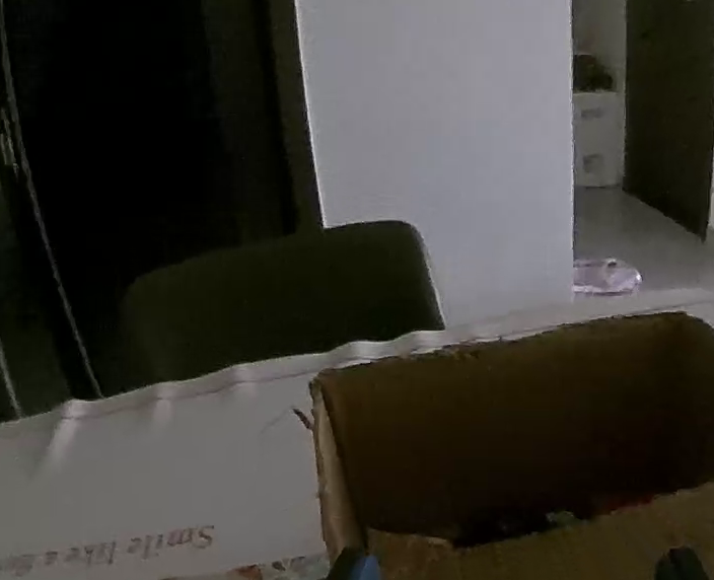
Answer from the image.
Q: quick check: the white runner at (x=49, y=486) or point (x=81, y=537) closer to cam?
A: Point (x=81, y=537).
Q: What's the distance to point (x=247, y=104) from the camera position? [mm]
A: Around 1411 mm.
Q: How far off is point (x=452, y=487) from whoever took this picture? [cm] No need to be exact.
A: Around 37 cm.
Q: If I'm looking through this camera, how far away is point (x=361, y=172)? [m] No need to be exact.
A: Around 1.37 m.
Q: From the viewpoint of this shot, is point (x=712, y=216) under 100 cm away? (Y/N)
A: N.
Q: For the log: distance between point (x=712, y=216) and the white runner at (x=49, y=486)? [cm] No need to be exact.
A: Around 280 cm.
